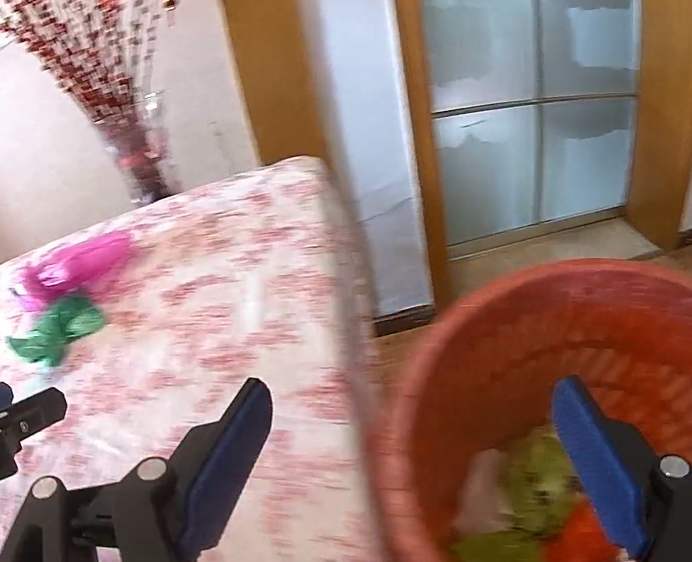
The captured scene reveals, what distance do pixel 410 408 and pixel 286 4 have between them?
2.765ft

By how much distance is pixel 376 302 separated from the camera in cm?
125.2

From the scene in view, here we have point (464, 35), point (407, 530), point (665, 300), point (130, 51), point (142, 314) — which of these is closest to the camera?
point (407, 530)

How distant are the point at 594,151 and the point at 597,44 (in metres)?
0.43

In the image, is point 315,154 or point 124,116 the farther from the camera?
point 315,154

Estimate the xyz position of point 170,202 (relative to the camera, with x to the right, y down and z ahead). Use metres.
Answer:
(-0.246, -0.106, 0.536)

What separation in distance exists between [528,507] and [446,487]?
0.294ft

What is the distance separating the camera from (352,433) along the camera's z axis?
0.683ft

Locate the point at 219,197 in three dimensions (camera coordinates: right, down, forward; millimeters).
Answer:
(-160, -103, 501)

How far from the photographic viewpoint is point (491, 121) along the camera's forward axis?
1251mm

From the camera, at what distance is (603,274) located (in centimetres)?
26.5

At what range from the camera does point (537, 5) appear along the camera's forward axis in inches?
39.74

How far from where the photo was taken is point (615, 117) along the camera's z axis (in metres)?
1.26

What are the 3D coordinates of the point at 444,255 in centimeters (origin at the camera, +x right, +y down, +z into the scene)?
(27.9, -7.2, 116.1)

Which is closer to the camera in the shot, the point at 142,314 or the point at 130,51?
the point at 142,314

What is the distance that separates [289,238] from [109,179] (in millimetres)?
812

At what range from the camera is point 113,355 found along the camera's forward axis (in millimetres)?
299

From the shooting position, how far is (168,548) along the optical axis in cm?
5.5

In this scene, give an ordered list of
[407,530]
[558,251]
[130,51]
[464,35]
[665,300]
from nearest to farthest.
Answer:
[407,530] → [665,300] → [130,51] → [464,35] → [558,251]

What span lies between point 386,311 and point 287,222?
901 mm

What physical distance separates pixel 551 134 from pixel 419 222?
668 millimetres

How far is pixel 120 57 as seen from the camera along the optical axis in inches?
20.24

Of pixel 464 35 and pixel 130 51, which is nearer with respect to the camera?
pixel 130 51
